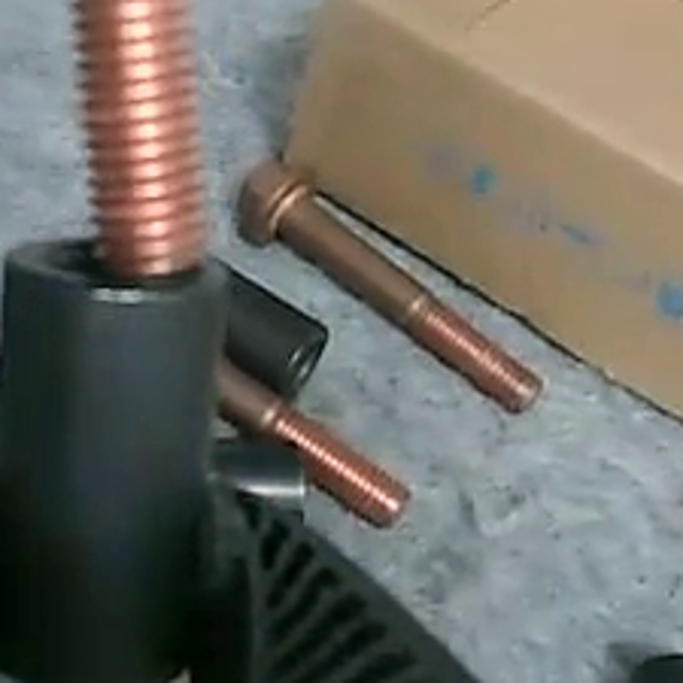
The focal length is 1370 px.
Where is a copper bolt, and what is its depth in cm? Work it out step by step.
Position in the image: (277, 207)
Endpoints: (244, 187), (539, 379)
Apparent size = √((539 − 244)² + (379 − 187)²) = 352 px
True size ≈ 7.2 cm
Depth = focal length × true size / apparent size = 1370 × 7.2 / 352 = 28.0 cm
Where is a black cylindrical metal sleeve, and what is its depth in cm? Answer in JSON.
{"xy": [104, 426], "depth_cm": 11.3}
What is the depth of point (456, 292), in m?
0.29
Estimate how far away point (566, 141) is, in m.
0.26
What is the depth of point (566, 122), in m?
0.25
